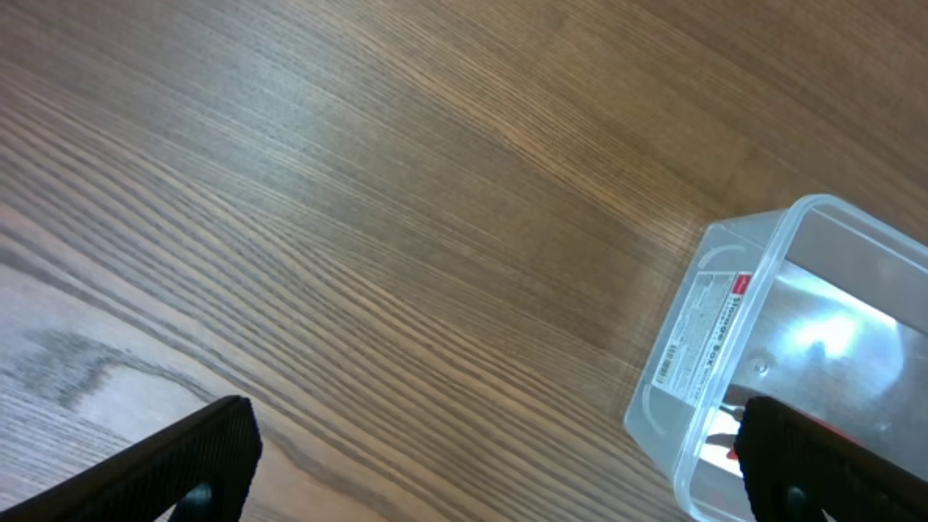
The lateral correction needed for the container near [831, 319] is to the right.
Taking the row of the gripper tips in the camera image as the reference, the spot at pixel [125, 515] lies below it.
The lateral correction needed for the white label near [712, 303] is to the right.
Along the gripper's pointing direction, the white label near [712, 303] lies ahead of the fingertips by 7.1 in.
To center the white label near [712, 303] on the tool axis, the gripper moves 4.9 in to the right and 3.6 in down.
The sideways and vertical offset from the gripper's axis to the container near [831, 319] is 9.7 in to the right and 5.8 in down.
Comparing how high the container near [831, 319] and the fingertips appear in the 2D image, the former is higher.
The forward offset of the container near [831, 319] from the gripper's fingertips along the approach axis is 9.6 in.
